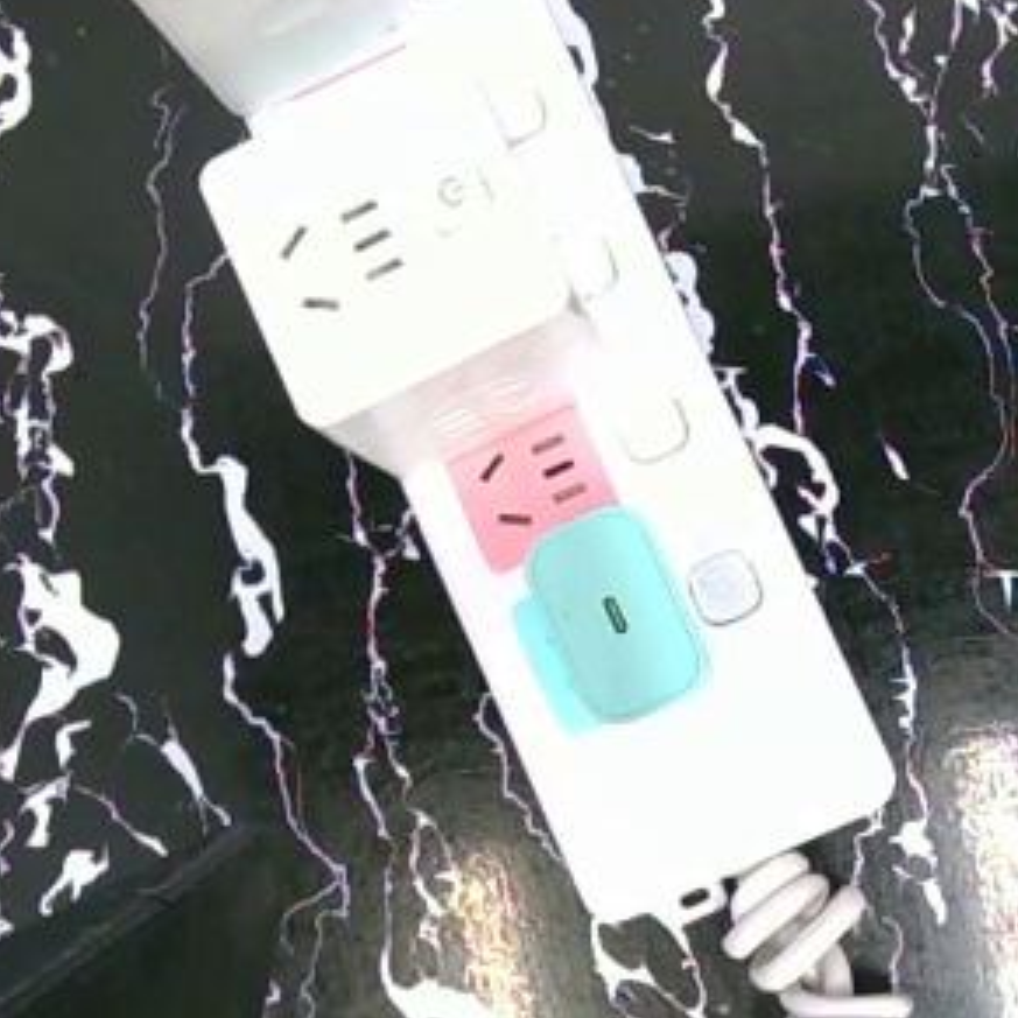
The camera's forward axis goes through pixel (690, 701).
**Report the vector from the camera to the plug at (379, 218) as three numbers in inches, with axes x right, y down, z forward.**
(-2.4, -3.7, 10.3)

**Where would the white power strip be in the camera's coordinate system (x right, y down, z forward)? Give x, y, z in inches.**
(-1.9, -3.4, 10.3)

